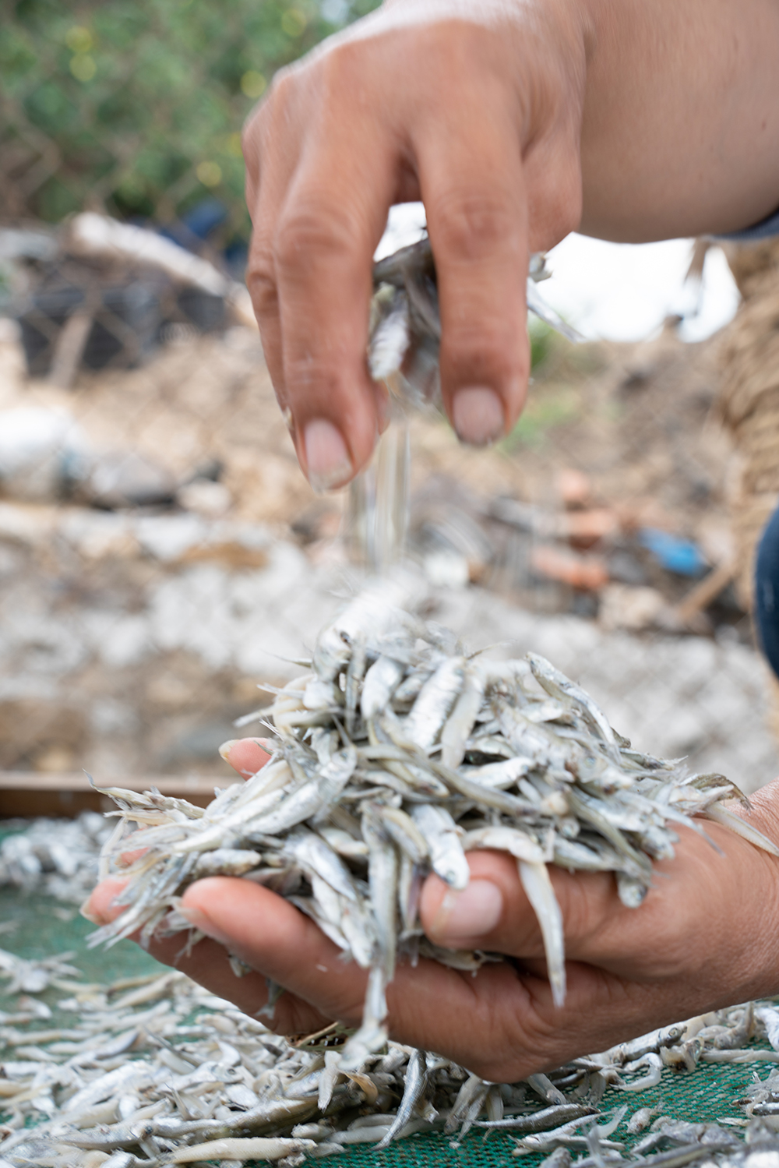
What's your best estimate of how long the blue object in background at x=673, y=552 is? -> About 0.16 m.
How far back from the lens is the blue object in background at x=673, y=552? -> 2.75 m from the camera.
